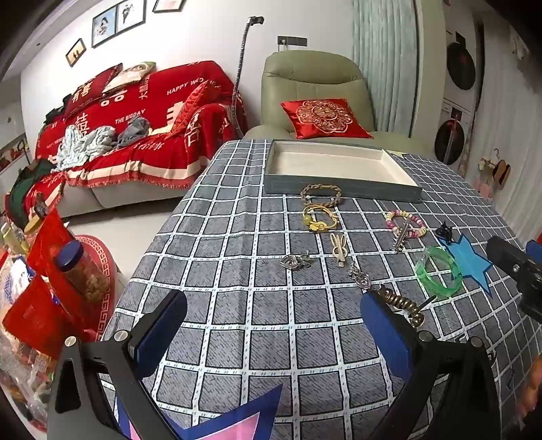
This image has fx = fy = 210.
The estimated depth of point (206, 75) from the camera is 47.1 inches.
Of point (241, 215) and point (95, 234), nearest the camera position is point (241, 215).
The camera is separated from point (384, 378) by 5.0 inches.
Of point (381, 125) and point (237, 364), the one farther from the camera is point (381, 125).
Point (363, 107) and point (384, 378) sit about 60.8 inches from each other.
